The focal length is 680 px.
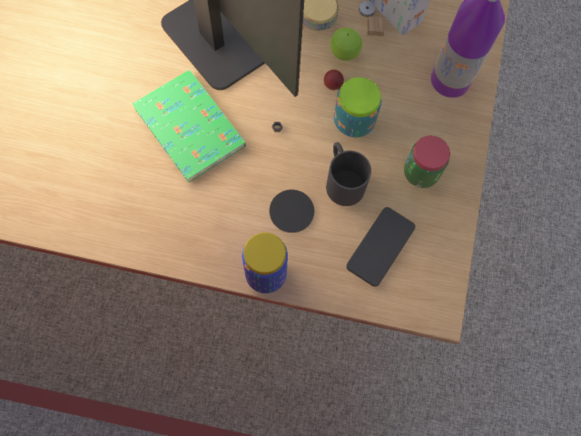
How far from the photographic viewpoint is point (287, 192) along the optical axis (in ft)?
4.478

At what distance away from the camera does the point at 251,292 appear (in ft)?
4.279

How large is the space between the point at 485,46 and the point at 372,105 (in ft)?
0.777

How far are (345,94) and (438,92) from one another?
0.245m

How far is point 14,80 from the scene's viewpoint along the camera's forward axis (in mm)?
1433

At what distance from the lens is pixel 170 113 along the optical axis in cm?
139.7

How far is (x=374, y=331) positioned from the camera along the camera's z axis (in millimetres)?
1906

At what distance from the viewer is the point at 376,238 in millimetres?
1334

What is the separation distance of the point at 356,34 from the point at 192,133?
398 mm

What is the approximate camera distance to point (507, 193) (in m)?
2.046

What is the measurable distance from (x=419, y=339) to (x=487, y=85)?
772 mm

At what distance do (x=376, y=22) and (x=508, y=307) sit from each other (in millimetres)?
934

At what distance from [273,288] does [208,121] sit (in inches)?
14.75

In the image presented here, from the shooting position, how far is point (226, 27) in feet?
4.835

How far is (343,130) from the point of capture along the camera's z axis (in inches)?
54.79

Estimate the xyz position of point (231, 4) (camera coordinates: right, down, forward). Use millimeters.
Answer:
(-108, -396, 1270)

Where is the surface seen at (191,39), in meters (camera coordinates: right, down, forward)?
(-0.211, -0.379, 1.463)

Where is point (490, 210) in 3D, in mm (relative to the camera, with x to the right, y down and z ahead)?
(604, -23, 2027)
